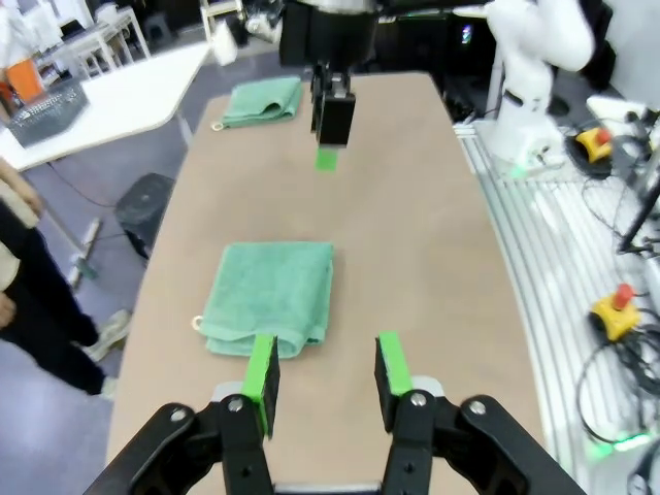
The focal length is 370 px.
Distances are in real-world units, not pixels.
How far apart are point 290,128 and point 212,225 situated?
0.975 ft

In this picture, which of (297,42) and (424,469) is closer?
(424,469)

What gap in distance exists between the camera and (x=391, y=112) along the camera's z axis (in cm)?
78.2

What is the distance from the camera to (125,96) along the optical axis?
1.08 metres

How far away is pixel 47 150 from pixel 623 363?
167.1cm

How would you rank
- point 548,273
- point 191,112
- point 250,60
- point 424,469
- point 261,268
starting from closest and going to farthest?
point 424,469, point 261,268, point 548,273, point 191,112, point 250,60

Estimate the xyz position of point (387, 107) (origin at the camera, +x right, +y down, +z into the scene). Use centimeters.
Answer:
(13.7, -33.8, 79.8)

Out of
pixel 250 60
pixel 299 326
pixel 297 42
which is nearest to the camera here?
pixel 297 42

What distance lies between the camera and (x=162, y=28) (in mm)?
2858

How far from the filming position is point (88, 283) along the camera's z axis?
1767 millimetres

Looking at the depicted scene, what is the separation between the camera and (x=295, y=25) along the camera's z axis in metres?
0.28

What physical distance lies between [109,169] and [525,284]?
105.17 inches

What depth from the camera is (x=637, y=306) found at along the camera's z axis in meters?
0.57

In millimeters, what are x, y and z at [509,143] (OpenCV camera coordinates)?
(438, -270, 795)

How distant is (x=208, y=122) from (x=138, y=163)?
1.79 m

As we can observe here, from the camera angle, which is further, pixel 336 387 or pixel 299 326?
pixel 299 326

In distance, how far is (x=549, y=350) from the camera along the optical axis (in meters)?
0.57

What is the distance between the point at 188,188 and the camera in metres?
0.72

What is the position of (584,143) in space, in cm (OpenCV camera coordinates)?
(67.5, -29.6, 78.7)

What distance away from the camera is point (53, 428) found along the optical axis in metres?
1.25

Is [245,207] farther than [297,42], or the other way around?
[245,207]

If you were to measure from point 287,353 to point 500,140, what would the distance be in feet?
2.33

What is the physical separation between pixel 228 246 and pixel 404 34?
147.4 cm
